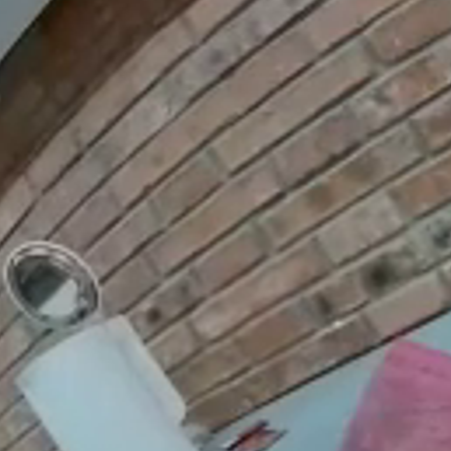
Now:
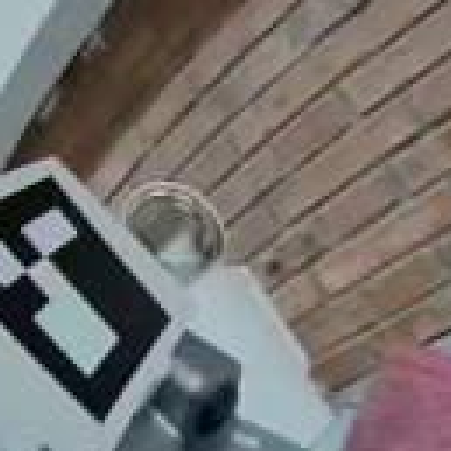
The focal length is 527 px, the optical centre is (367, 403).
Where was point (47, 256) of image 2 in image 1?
out of view
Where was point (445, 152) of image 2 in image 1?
[307, 210]
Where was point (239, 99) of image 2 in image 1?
[119, 155]
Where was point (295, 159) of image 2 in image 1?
[171, 214]
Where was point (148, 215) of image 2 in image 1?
[30, 269]
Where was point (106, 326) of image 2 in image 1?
out of view
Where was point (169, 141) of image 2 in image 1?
[55, 192]
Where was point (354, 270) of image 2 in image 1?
[227, 320]
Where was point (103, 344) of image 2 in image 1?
out of view
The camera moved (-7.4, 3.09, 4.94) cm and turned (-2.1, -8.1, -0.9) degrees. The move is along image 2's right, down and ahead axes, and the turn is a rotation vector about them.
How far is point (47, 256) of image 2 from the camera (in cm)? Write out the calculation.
Same point in image 1: out of view, so can't triangulate
Depth by eye ≈ 11.2 cm
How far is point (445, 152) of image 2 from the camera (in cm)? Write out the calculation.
Same point in image 1: (307, 210)
Lens distortion: too large to triangulate
Depth by eye ≈ 58.8 cm
